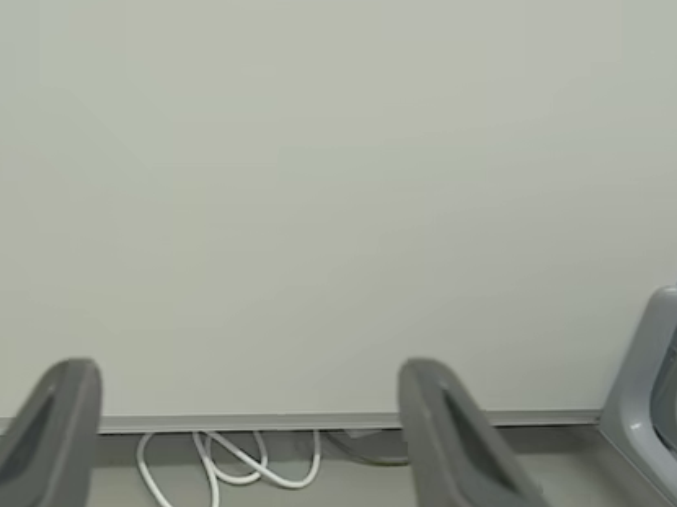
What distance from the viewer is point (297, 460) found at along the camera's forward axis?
0.856 metres

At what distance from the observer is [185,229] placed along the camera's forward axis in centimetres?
67.6

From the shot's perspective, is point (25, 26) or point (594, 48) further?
point (594, 48)

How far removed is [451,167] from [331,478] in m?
0.357

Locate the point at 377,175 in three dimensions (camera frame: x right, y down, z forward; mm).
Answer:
(32, -67, 704)

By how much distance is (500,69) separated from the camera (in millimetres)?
693

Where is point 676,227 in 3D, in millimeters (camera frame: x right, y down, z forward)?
(334, -24, 824)

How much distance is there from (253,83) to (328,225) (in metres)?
0.144

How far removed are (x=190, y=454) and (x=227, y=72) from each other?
416mm

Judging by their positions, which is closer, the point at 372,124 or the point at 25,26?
the point at 25,26

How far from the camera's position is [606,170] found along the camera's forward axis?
76.9cm

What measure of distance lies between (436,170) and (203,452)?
0.378 m

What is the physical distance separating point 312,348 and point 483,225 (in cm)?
19.8

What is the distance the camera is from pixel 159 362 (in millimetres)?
726

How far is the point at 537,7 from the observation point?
0.679m

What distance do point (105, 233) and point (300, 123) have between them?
18.6cm

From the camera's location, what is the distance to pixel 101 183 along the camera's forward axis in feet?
2.091

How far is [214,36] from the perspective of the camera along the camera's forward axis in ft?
2.015

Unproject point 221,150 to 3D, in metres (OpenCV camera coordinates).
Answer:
(-0.097, -0.083, 0.655)

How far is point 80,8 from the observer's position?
57.8 centimetres
